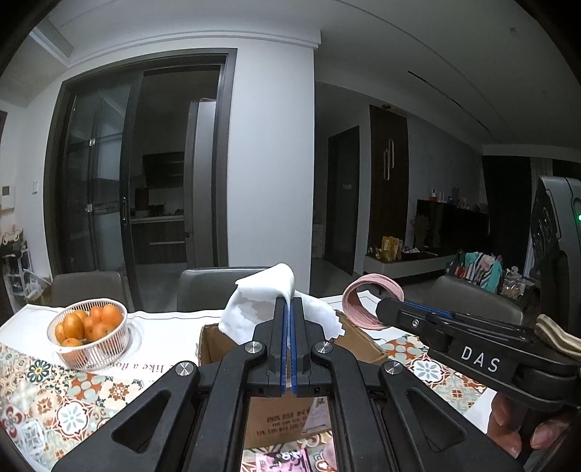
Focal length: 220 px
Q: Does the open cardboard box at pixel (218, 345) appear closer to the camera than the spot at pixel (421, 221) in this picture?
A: Yes.
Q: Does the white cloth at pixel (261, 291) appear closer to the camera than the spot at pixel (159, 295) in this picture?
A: Yes.
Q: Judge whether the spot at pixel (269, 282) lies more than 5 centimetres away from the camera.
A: Yes.
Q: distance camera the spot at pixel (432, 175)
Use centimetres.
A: 276.3 centimetres.
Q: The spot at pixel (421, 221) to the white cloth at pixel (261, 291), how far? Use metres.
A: 3.015 metres.
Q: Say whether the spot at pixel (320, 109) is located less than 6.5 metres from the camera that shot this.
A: Yes.
